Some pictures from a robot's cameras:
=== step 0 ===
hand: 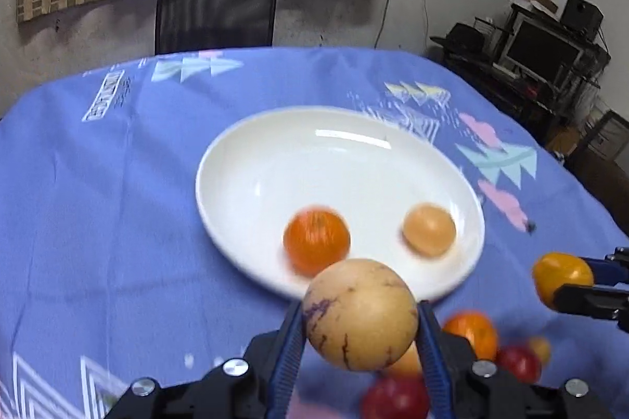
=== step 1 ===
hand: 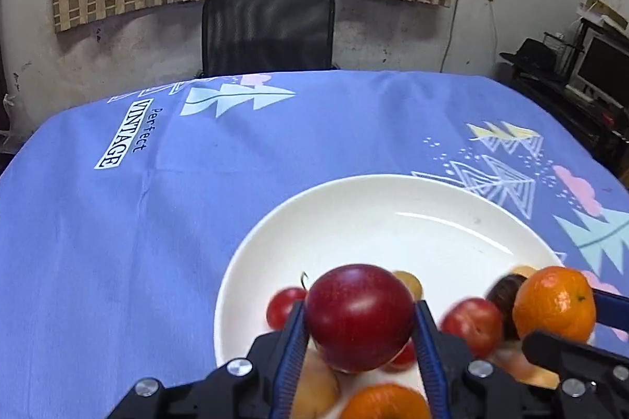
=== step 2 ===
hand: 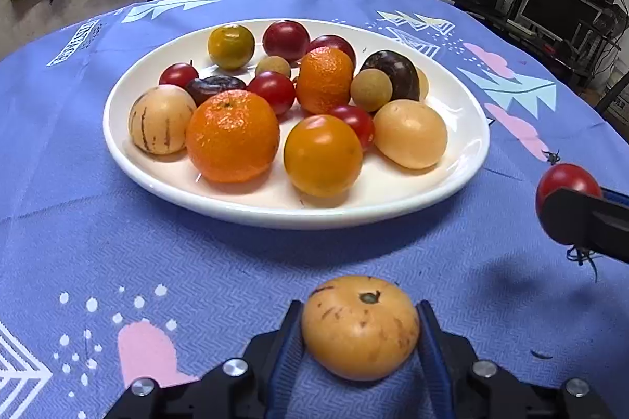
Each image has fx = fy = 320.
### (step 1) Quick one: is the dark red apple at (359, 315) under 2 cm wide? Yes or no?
no

